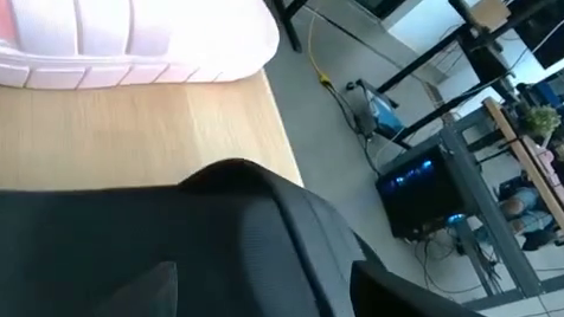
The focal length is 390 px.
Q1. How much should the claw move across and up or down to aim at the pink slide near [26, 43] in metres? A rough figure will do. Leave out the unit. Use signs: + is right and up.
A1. [-0.09, 0.07]

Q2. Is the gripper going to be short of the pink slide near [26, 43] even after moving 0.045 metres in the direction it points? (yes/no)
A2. yes

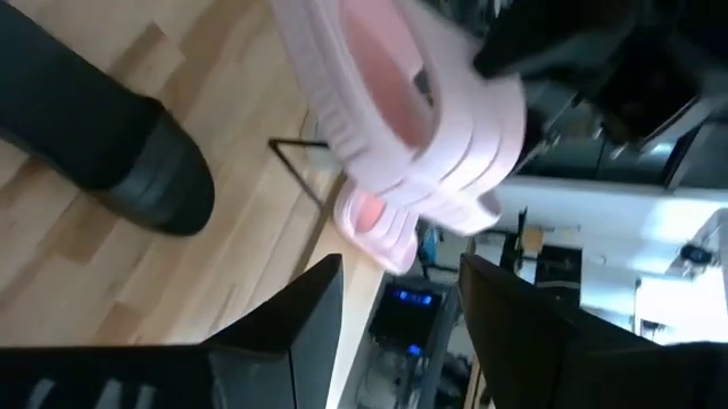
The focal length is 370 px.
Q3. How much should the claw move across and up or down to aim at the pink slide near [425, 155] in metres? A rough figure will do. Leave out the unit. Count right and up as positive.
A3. [0.01, 0.02]

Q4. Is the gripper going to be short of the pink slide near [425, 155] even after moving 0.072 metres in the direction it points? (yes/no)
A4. no

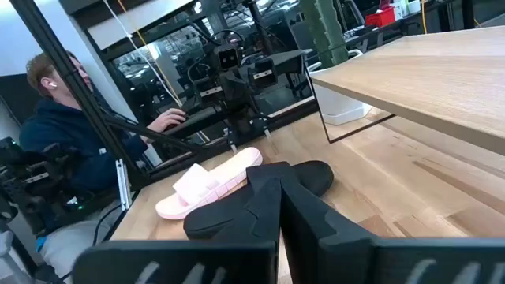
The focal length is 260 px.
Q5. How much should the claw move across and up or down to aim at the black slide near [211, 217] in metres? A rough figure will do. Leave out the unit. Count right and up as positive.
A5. [-0.09, -0.20]

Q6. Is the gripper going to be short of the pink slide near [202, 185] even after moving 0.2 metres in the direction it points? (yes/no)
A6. yes

